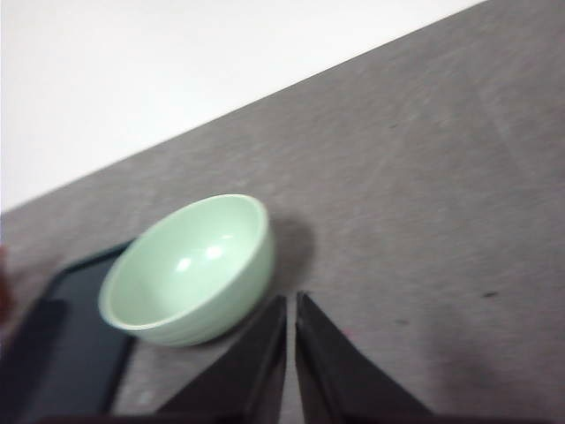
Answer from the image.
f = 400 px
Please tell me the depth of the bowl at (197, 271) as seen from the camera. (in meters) About 0.369 meters.
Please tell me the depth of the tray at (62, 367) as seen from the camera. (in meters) About 0.340 meters.
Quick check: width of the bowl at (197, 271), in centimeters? I'd put it at 12.2 centimeters.
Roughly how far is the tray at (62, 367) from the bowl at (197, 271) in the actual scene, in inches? My estimate is 5.3 inches.
